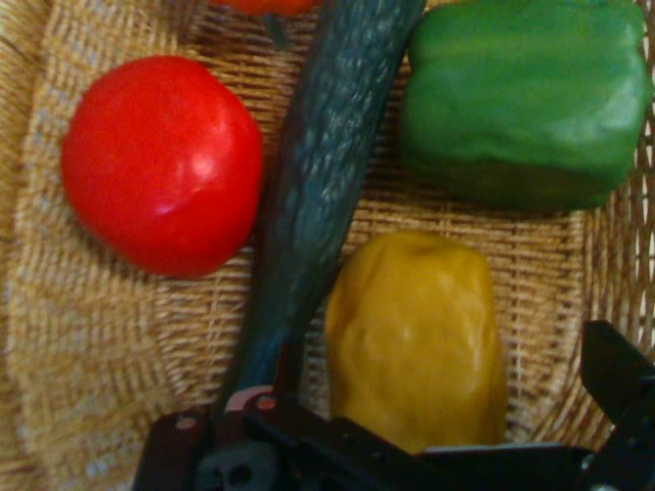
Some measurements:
the yellow pepper range from camera - 19.0 cm
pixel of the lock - Lock not found
